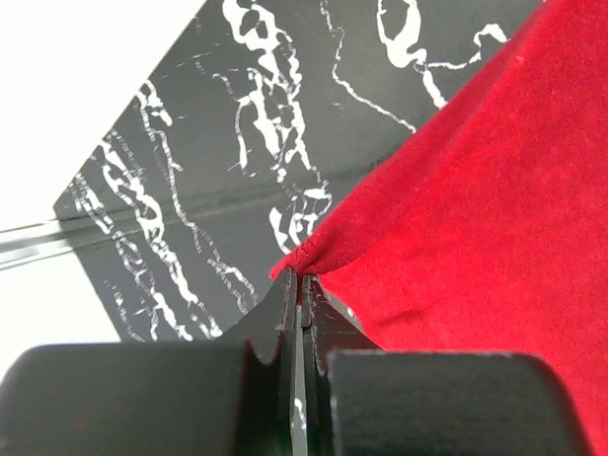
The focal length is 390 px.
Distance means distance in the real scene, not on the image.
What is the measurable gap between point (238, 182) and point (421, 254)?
0.12m

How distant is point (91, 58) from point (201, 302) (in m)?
0.18

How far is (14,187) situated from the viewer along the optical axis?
31.0 centimetres

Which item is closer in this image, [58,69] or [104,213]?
[58,69]

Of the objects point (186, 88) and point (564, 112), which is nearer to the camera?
point (564, 112)

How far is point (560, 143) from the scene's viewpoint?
0.16m

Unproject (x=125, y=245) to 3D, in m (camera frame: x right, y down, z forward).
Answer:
(-0.148, 0.014, 0.318)

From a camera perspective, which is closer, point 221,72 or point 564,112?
point 564,112

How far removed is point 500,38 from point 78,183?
0.33 m

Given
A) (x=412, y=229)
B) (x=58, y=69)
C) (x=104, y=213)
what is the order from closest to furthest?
(x=412, y=229), (x=58, y=69), (x=104, y=213)

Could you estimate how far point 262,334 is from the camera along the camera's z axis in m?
0.09

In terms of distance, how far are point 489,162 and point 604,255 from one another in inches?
2.41

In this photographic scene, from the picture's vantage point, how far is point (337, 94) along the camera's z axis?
202 mm

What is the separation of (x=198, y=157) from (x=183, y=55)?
0.213 ft

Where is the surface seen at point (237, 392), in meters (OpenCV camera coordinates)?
(-0.008, 0.019, 0.045)

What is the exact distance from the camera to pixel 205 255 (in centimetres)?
27.4

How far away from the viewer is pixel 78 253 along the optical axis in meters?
0.36

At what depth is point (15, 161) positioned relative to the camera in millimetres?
283

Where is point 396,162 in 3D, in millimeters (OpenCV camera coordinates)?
(45, -32, 187)

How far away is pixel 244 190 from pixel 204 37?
0.318ft

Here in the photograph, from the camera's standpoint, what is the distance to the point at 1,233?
0.35m

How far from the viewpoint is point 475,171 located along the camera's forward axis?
0.18 m

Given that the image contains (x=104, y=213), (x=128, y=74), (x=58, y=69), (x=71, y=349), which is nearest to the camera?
(x=71, y=349)
